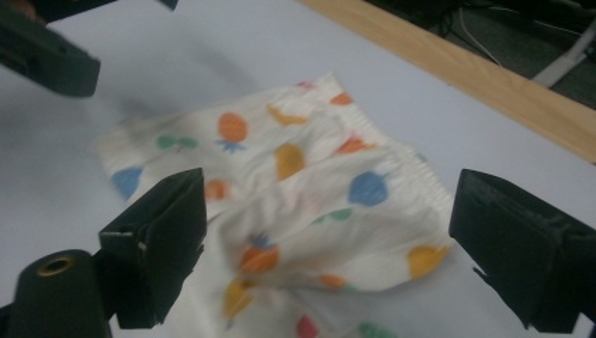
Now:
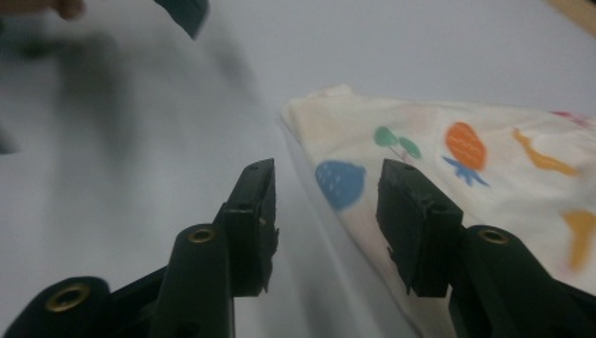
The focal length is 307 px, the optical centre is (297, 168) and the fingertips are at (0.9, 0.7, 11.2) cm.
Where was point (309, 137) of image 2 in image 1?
[107, 158]
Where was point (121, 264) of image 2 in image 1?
out of view
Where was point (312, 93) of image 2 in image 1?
[113, 129]
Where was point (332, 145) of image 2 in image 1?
[124, 159]
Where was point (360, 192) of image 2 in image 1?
[137, 184]
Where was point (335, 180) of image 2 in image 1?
[122, 181]
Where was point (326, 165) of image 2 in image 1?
[119, 173]
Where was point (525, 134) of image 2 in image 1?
[274, 106]
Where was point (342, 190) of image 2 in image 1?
[127, 186]
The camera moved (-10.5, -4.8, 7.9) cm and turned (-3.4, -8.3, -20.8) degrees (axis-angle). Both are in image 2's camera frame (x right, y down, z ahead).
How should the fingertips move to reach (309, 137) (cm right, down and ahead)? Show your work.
Same point in image 1: (107, 158)
Lens distortion: small
Without the rotation = (107, 158) rotated by (3.4, 8.3, 20.8) degrees = (179, 86)
Parallax in x = 179 - 309 = -130 px
Pixels from centre = 179 - 297 = -118 px
Depth = (focal length * move right - pixels from centre * move ahead) / parallax = (307 * (-10.5) - (-118) * 7.9) / (-130) = (-3223.5 - (-932.2)) / (-130) = -2291.3 / (-130) = 17.6 cm
Right of the camera = (x - centre x) * depth / focal length = (309 - 297) * 17.6 / 307 = 0.7 cm
Down from the camera = (y - centre y) * depth / focal length = (137 - 168) * 17.6 / 307 = -1.8 cm
From the fingertips = (right, down, depth) - fingertips = (0.7, -1.8, 17.6) - (0.9, 0.7, 11.2) = (-0.2, -2.5, 6.4) cm
If I closed now, would that point be between the fingertips? no
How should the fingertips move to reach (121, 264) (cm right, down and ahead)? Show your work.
Same point in image 1: out of view, so can't triangulate
Estimated depth ~ 13.9 cm
Right of the camera = (x - centre x) * depth / focal length = (121 - 297) * 13.9 / 307 = -8.0 cm
Down from the camera = (y - centre y) * depth / focal length = (264 - 168) * 13.9 / 307 = 4.3 cm
From the fingertips = (right, down, depth) - fingertips = (-8.0, 4.3, 13.9) - (0.9, 0.7, 11.2) = (-8.9, 3.6, 2.7) cm
If I closed now, would that point be between the fingertips? no
